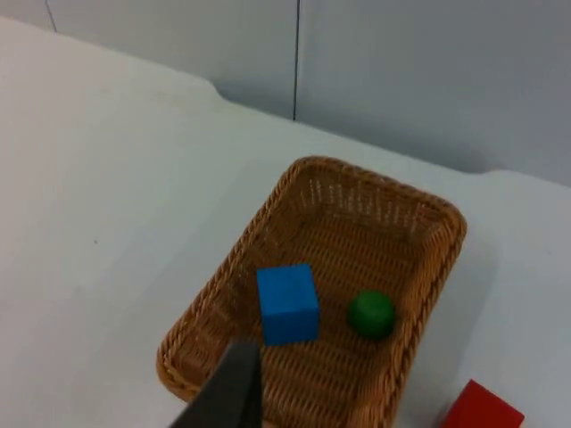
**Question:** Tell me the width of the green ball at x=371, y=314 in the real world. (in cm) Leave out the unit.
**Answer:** 4.3

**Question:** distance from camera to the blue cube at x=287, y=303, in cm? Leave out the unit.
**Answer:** 46.6

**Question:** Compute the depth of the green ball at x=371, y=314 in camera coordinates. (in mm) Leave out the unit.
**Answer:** 487

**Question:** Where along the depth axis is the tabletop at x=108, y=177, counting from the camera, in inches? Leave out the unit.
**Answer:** 25.6

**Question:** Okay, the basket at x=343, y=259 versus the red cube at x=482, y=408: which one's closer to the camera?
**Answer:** red cube

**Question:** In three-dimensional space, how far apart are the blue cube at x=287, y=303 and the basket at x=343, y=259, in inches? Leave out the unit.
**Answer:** 4.8

